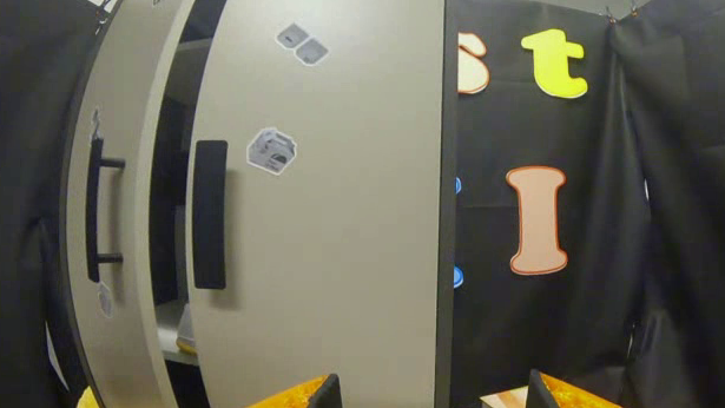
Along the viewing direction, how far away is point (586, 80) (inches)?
37.6

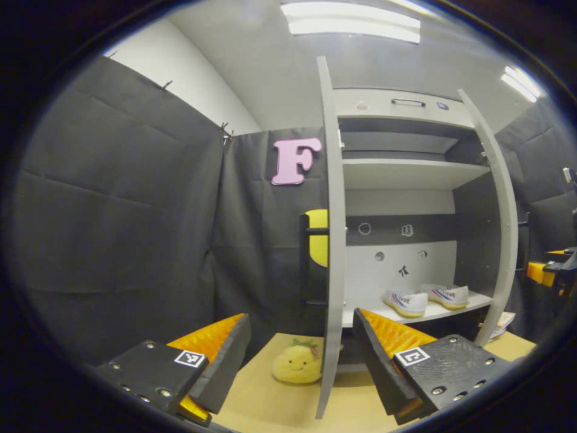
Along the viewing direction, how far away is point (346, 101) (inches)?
19.2

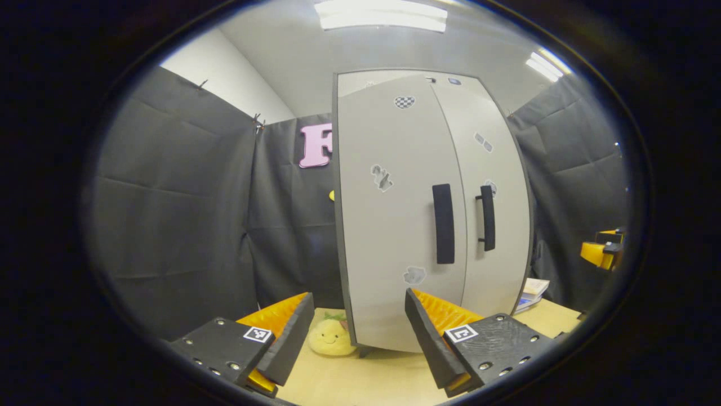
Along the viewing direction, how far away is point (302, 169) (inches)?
39.4

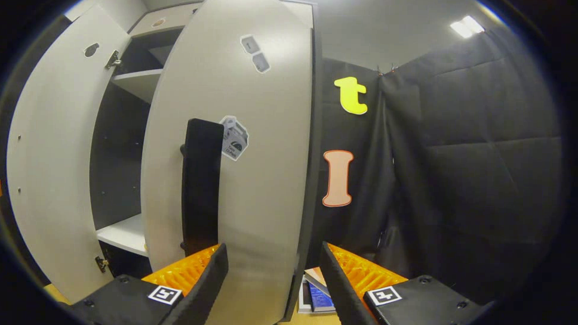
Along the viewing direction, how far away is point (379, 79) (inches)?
43.1

